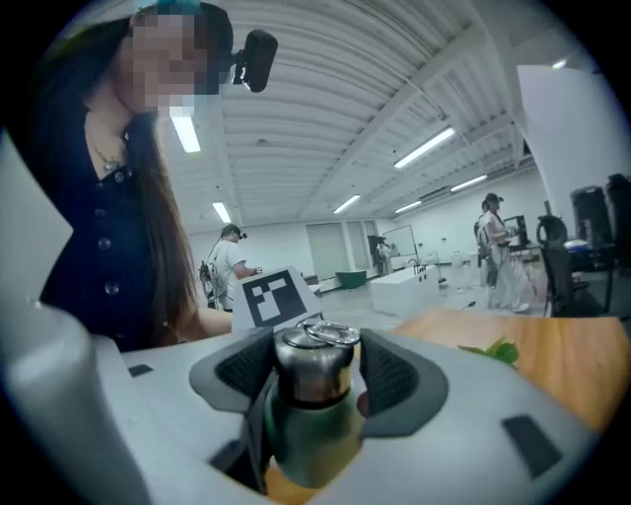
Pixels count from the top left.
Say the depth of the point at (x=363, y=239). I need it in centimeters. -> 514.3 cm
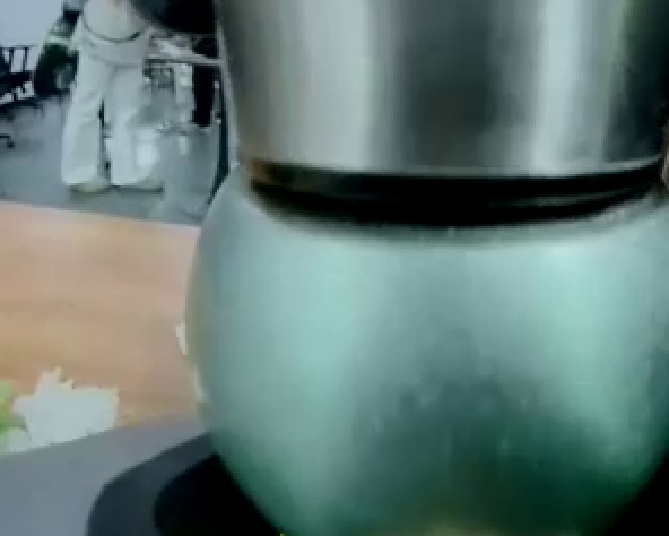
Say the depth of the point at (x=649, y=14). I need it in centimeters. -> 2.5 cm
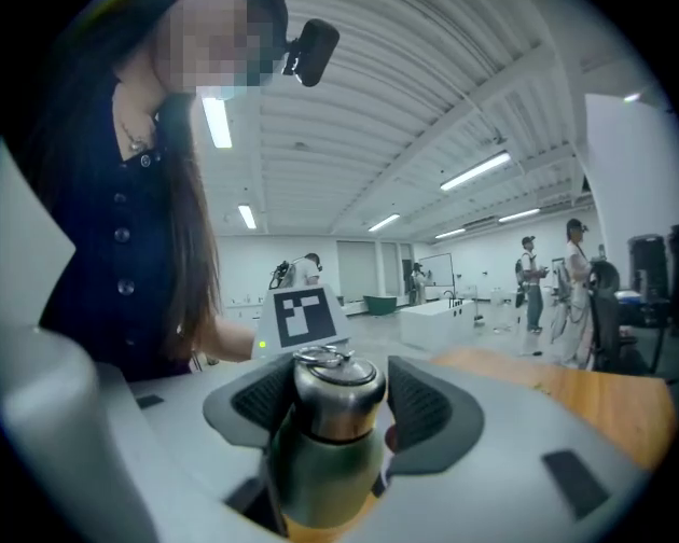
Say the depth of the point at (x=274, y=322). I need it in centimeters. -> 14.0 cm
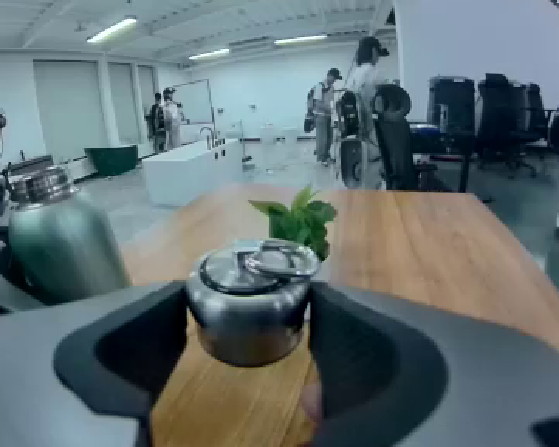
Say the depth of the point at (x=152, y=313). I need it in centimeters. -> 7.1 cm
